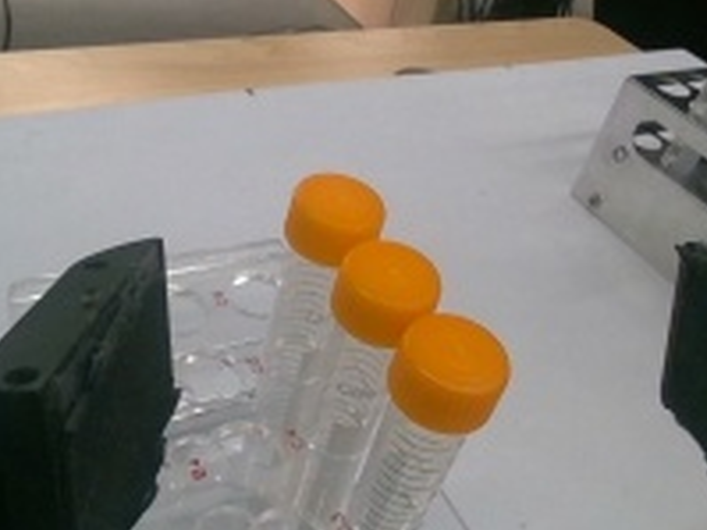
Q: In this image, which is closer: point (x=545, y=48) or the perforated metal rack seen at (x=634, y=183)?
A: The perforated metal rack seen at (x=634, y=183) is closest.
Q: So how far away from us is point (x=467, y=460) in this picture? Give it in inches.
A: That's 10.8 inches.
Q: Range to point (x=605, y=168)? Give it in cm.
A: That's 40.5 centimeters.
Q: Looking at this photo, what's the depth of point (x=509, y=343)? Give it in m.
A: 0.328 meters, roughly.
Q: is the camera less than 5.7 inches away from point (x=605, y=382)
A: No
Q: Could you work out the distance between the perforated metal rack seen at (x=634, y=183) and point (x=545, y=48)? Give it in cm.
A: 27.8 centimeters or so.
